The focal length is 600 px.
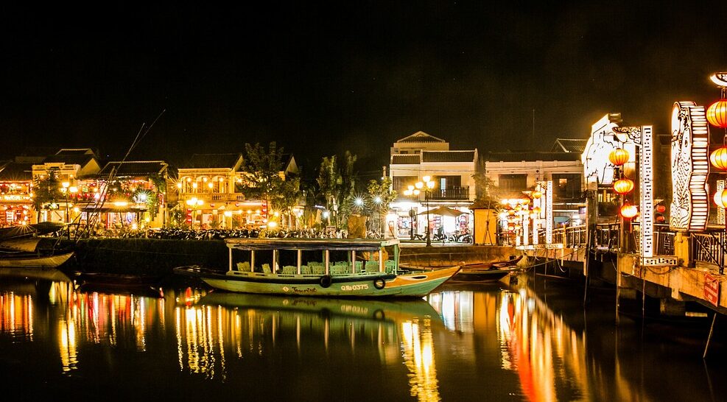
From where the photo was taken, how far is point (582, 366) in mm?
14016

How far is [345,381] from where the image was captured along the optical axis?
1307 cm

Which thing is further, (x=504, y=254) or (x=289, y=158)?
(x=289, y=158)

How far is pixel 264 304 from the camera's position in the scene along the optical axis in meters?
23.4

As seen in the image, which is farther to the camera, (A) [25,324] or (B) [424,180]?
(B) [424,180]

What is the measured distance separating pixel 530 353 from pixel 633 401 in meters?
3.96

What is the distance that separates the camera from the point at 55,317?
20.7m

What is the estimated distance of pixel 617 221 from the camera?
63.0 feet

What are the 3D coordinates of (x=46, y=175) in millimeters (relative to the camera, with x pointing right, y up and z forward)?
(-25908, 2074, 48812)

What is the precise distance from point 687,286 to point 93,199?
151ft

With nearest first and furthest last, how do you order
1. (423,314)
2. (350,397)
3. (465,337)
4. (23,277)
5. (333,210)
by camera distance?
(350,397)
(465,337)
(423,314)
(23,277)
(333,210)

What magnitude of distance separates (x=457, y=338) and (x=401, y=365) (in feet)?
11.5

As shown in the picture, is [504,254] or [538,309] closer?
[538,309]

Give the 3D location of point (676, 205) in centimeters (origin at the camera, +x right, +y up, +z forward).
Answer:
(665, -10, 1271)

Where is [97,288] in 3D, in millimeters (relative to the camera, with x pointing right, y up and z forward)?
(-12656, -4154, 28469)

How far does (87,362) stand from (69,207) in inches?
1531

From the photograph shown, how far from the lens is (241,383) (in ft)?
42.0

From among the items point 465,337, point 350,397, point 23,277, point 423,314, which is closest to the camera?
point 350,397

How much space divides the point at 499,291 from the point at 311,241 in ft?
30.3

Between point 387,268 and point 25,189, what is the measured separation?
132 feet

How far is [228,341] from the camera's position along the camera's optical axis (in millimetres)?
16891

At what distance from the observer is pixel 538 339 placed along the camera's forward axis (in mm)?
17062

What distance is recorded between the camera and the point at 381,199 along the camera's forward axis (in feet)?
131
